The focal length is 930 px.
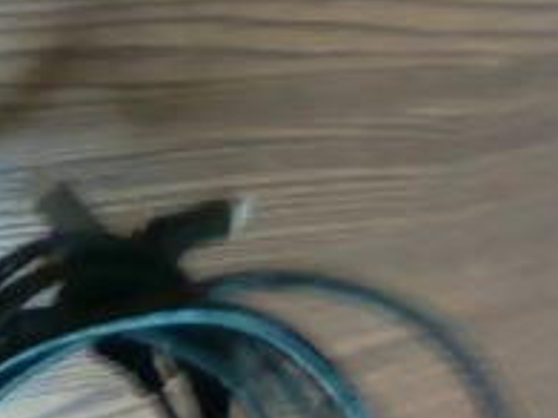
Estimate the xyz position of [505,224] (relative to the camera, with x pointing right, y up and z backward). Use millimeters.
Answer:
(86, -7, -403)

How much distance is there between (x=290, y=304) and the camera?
358mm

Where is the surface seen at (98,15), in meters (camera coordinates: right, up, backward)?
(-0.051, 0.055, -0.266)

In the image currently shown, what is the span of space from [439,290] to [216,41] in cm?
15.9

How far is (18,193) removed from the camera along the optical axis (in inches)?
10.82

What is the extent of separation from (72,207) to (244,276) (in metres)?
0.08

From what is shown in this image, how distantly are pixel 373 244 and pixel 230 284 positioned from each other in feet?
0.20

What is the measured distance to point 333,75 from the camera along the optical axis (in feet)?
1.06

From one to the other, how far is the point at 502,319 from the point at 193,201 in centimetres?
17.5

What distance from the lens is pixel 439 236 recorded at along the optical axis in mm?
385

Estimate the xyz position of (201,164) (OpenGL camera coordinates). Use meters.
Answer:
(-0.026, 0.014, -0.309)

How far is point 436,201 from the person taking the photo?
1.232ft

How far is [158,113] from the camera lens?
291mm

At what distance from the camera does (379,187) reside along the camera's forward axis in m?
0.36

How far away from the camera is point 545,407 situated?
0.48m

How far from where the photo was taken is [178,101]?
29.3 cm

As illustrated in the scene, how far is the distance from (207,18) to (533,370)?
0.842 ft

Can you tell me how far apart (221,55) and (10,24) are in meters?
0.07
